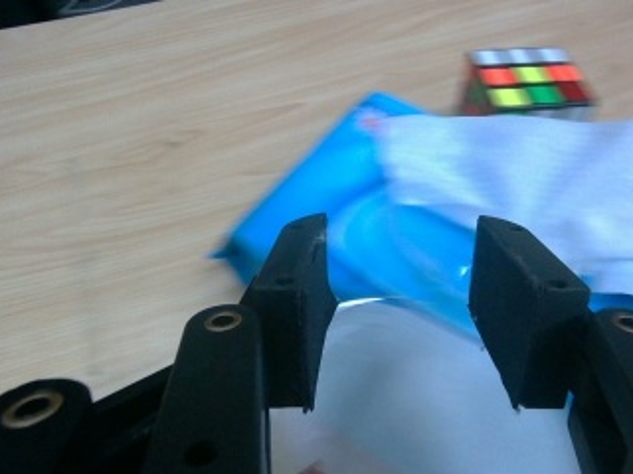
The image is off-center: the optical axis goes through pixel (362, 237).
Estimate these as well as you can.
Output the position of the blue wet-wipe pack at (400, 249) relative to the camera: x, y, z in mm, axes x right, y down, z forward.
(20, 7, 228)
